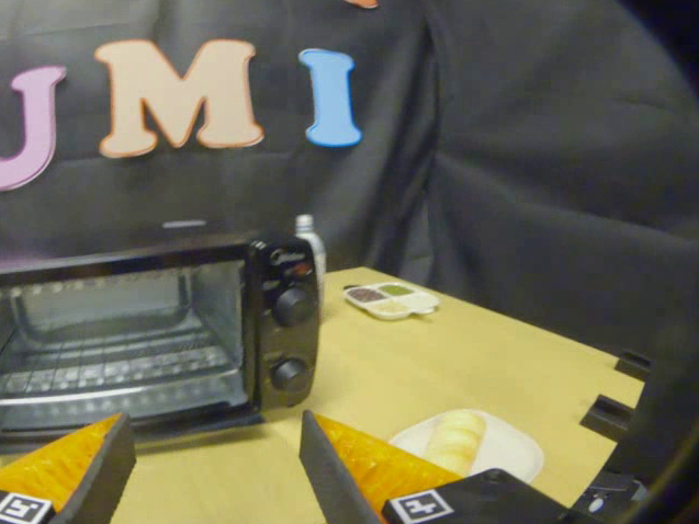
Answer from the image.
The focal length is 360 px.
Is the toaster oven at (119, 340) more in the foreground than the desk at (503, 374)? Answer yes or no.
yes
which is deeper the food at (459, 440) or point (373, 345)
point (373, 345)
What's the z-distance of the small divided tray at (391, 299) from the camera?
65 cm
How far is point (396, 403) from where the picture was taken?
37 cm
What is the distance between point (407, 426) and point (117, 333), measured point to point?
36 cm
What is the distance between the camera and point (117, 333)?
36 cm
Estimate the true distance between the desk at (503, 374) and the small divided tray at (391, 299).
27 cm
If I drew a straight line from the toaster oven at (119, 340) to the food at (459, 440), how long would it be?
39 cm
